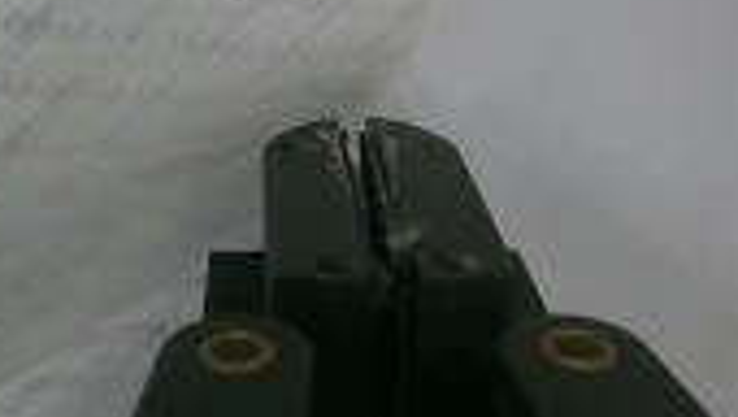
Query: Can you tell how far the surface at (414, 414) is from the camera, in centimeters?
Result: 8 cm
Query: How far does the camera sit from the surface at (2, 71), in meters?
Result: 0.13 m
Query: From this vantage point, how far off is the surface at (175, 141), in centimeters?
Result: 12 cm
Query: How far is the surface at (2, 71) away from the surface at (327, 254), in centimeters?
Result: 7 cm
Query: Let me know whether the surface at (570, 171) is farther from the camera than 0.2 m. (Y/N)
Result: N
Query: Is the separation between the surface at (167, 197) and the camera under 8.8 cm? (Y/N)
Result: N
